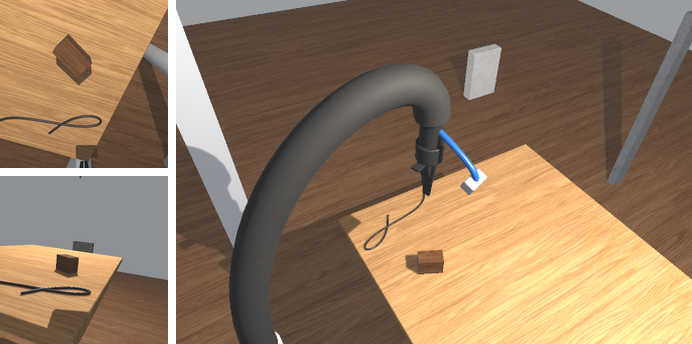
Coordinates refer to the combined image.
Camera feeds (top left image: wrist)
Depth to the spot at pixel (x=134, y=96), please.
~151.9 centimeters
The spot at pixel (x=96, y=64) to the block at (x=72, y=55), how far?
~8.3 centimeters
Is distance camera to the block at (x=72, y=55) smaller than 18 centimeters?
nope
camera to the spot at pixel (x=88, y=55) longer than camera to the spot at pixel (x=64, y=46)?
yep
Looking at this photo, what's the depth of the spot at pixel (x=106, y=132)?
~166.3 centimeters
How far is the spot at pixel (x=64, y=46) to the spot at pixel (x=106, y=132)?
~143.1 centimeters
